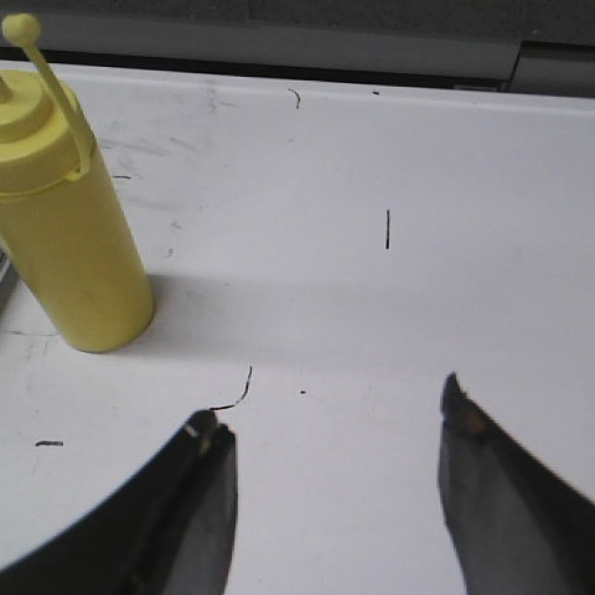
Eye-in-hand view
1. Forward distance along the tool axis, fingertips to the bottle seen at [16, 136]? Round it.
16 cm
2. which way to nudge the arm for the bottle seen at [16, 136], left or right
Left
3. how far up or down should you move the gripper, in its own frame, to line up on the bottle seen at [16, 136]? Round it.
4 cm up
